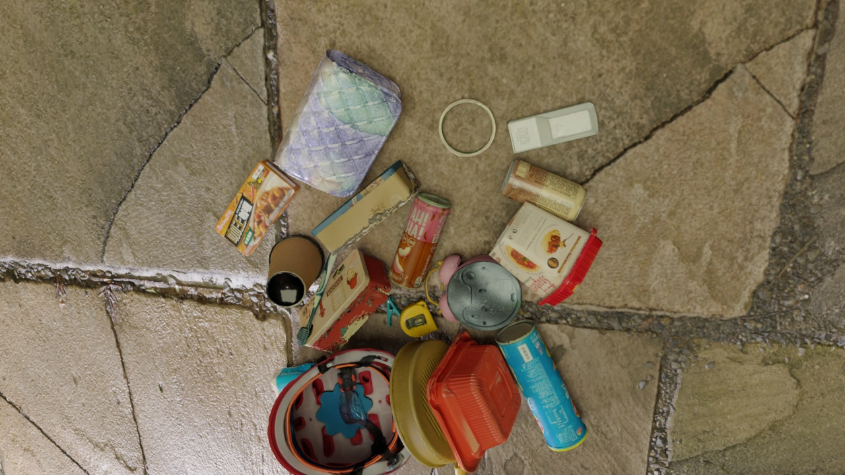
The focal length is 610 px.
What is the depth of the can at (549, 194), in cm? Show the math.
Opposite edges: (506, 174), (582, 206)
Actual span across the line of sight ~ 12.1 cm
Apparent span = sqrt((582 - 506)**2 + (206 - 174)**2) = 82 px
Distance = focal length * actual span / apparent span = 610 * 12.1 / 82 = 90.0 cm
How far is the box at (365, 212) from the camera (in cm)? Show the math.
Opposite edges: (322, 246), (413, 174)
Actual span across the line of sight ~ 18.1 cm
Apparent span = sqrt((413 - 322)**2 + (246 - 174)**2) = 116 px
Distance = focal length * actual span / apparent span = 610 * 18.1 / 116 = 95.2 cm
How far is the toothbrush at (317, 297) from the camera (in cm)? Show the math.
Opposite edges: (336, 251), (299, 345)
Actual span across the line of sight ~ 16.5 cm
Apparent span = sqrt((336 - 299)**2 + (345 - 251)**2) = 101 px
Distance = focal length * actual span / apparent span = 610 * 16.5 / 101 = 99.7 cm
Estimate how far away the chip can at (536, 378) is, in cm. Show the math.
Opposite edges: (510, 324), (573, 448)
Actual span across the line of sight ~ 22.6 cm
Apparent span = sqrt((573 - 510)**2 + (448 - 324)**2) = 139 px
Distance = focal length * actual span / apparent span = 610 * 22.6 / 139 = 99.2 cm
